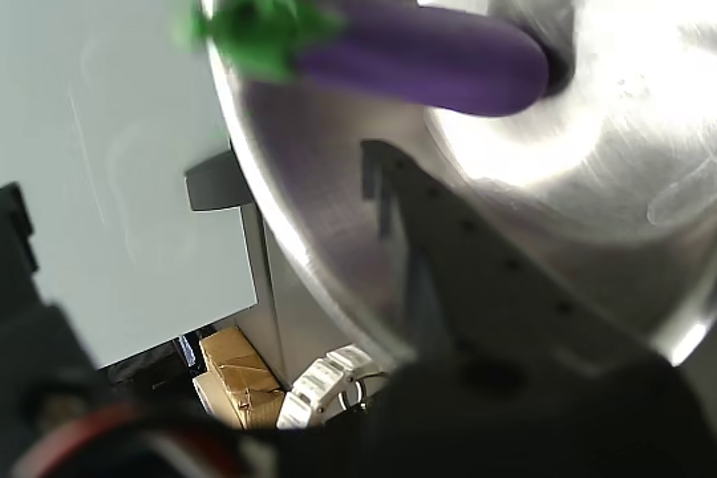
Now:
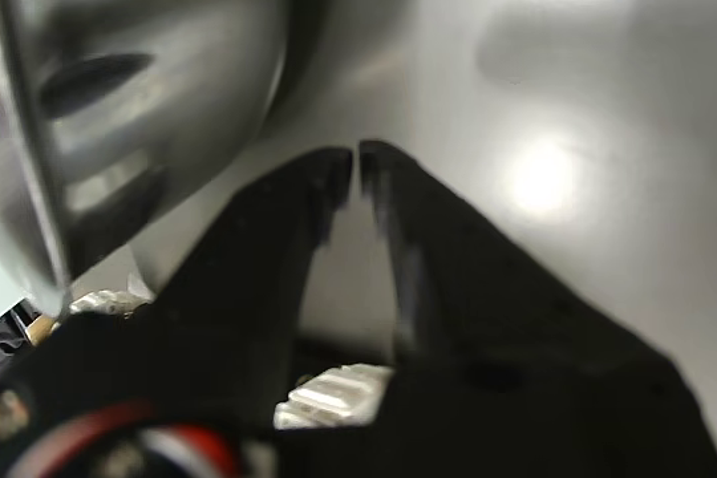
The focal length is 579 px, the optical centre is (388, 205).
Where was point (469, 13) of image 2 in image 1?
out of view
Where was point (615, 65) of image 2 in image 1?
out of view
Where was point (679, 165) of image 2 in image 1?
out of view
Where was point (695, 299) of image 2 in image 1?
out of view
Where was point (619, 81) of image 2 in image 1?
out of view
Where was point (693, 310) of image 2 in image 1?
out of view
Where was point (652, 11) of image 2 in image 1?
out of view
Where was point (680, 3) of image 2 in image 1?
out of view
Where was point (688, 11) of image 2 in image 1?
out of view
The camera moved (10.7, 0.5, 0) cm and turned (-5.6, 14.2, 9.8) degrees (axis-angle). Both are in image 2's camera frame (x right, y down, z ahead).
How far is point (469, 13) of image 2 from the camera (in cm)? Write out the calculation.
In image 1: out of view, so can't triangulate
Depth by eye ≈ 14.0 cm
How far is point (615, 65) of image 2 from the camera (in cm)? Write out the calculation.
In image 1: out of view, so can't triangulate
Depth by eye ≈ 12.5 cm
